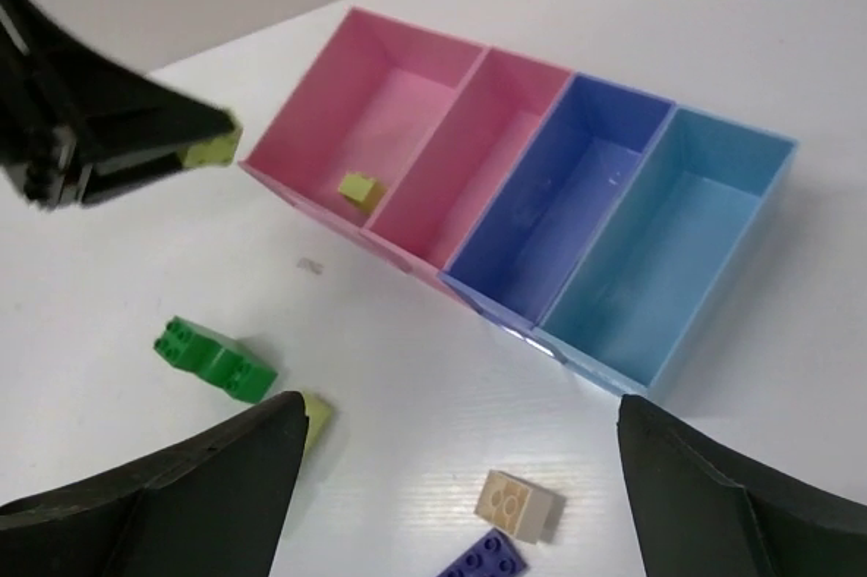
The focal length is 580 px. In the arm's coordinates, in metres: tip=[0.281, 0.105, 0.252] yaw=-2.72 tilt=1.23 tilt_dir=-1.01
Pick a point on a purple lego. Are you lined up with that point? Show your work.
Purple lego: at (486, 568)
Spot straight below the gripper: (615, 482)
Offset right in the picture ≈ -0.083 m
Offset up in the picture ≈ -0.053 m
Picture right, in the arm's axes = (cos(yaw), sin(yaw)) = (cos(-2.72), sin(-2.72)) = (-0.912, -0.409)
Picture up, in the arm's axes = (-sin(yaw), cos(yaw)) = (0.409, -0.912)
Move = offset right × picture right + offset up × picture up = -0.083 × (-0.912, -0.409) + (-0.053) × (0.409, -0.912) = (0.054, 0.082) m
Goal = tip + move = (0.281, 0.105) + (0.054, 0.082) = (0.335, 0.187) m
Length of the move = √(0.054² + 0.082²) = 0.098 m
Lined up (within 0.02 m)? 0.098 ≥ 0.02, so no
